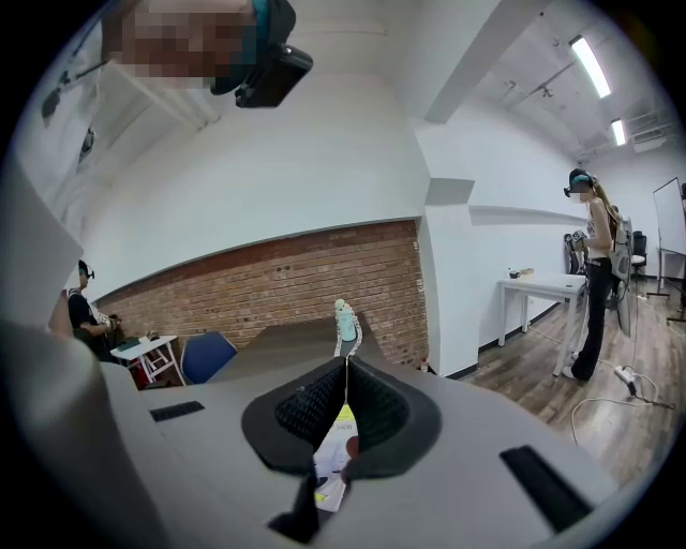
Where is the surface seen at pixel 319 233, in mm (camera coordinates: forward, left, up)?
(1318, 205, 361)

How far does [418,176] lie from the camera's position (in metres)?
1.084

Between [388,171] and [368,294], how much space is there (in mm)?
1051

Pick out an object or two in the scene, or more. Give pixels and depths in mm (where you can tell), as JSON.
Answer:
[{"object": "brick wall", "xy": [269, 284], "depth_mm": 1319}, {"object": "lanyard", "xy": [357, 337], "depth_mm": 886}, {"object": "blue chair", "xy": [205, 355], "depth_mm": 973}, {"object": "page", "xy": [334, 445]}]

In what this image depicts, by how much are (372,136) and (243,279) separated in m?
1.683

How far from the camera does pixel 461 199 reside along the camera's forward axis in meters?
1.124

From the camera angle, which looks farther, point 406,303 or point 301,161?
point 406,303

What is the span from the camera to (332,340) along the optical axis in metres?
0.920

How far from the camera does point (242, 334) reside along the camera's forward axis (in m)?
1.327

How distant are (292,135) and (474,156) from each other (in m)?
1.783

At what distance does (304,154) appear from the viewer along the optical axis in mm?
1115

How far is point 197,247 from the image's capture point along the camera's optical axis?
3.684 feet

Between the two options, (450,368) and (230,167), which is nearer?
(230,167)

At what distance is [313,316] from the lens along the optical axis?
1.354 m

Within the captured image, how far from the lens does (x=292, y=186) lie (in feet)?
3.716

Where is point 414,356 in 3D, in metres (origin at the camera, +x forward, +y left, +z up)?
(1.464, -0.708, -0.813)

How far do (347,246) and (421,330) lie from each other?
1071 mm
